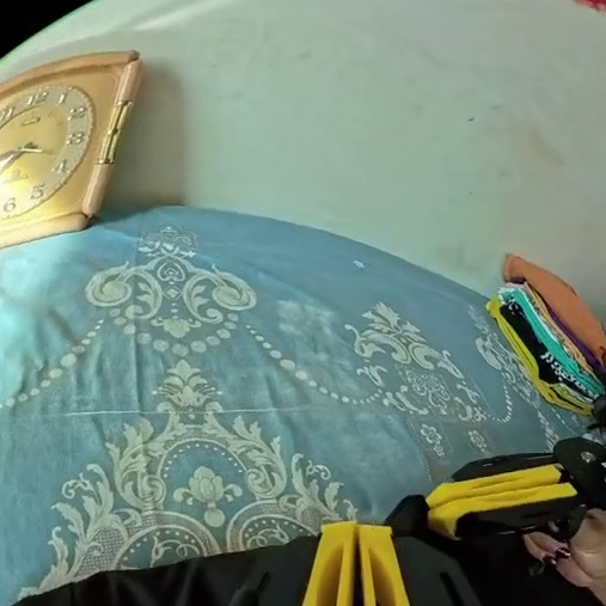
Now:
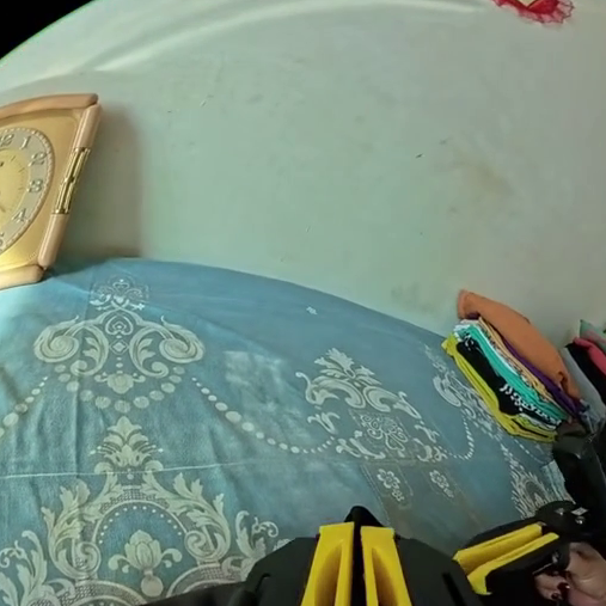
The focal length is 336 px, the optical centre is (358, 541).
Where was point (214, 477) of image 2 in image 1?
[271, 420]
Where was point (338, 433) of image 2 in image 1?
[385, 386]
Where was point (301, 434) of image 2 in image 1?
[351, 385]
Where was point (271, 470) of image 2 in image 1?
[324, 417]
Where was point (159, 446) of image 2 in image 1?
[218, 389]
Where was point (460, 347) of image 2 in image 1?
[504, 310]
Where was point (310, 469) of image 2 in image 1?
[359, 418]
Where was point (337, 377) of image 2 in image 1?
[384, 331]
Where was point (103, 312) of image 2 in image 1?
[153, 259]
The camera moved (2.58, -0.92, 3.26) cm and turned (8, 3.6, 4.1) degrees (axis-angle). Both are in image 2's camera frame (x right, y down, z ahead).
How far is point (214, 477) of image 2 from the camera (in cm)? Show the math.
Same point in image 1: (271, 420)
Lens distortion: too large to triangulate
Depth ≈ 35.2 cm
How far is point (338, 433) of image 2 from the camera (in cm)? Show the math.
Same point in image 1: (385, 386)
Lens distortion: too large to triangulate
Depth ≈ 48.9 cm
